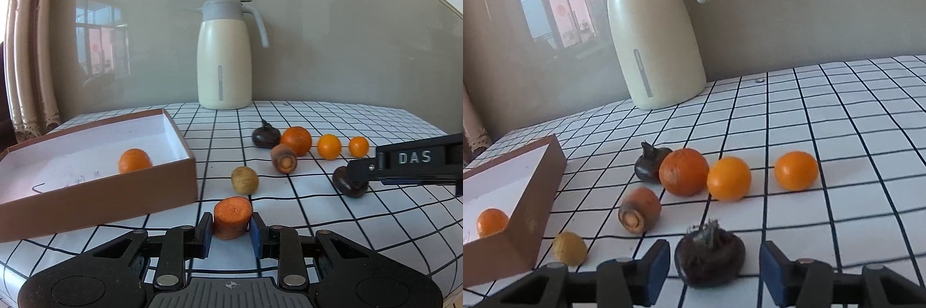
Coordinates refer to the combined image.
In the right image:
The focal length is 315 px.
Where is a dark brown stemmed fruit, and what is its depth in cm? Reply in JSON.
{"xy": [708, 266], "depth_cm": 17.5}
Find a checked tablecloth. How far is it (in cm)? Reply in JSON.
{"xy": [890, 148], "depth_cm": 25.5}
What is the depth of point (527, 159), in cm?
38.5
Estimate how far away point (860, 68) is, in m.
0.453
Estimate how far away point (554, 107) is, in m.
0.659
